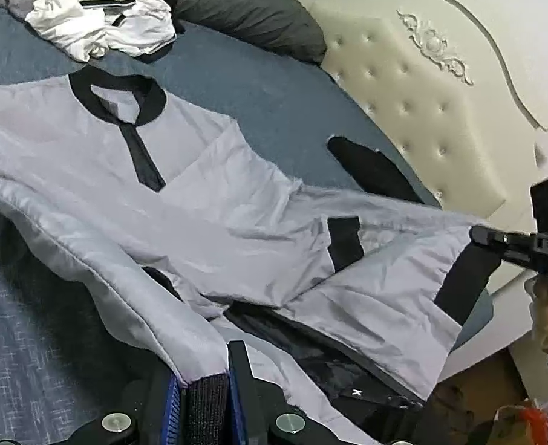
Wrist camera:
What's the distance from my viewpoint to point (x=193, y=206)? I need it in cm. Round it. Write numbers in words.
Fifty centimetres.

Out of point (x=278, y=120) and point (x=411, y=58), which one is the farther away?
Point (x=411, y=58).

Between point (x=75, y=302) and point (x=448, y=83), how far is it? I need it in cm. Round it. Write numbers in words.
One hundred twenty-two centimetres.

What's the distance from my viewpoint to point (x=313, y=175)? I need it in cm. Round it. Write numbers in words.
Eighty-three centimetres.

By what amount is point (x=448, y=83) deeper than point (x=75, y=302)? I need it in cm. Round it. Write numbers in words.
Seventy-six centimetres.

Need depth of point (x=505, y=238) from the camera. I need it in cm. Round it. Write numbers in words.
Thirty-one centimetres.

